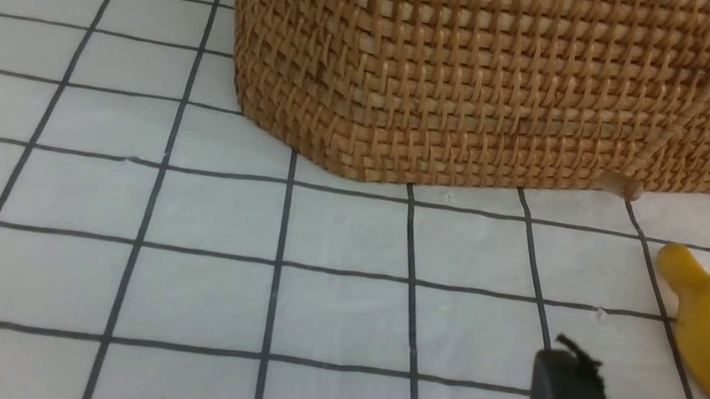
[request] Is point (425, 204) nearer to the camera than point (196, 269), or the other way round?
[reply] Point (196, 269)
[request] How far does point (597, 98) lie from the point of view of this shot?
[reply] About 276mm
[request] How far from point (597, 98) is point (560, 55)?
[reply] About 26mm
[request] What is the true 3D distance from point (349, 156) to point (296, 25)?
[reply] About 51mm
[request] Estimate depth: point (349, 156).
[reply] About 280mm
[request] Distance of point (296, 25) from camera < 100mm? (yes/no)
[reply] No
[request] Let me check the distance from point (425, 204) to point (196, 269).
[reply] About 92mm
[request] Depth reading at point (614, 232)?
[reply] About 298mm
